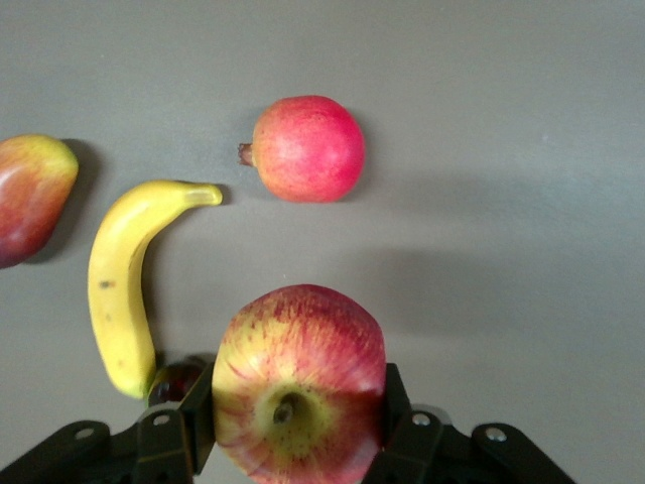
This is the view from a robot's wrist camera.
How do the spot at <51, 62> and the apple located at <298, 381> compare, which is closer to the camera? the apple located at <298, 381>
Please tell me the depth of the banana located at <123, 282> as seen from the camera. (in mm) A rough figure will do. 301 mm
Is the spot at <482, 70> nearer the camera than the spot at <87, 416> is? yep
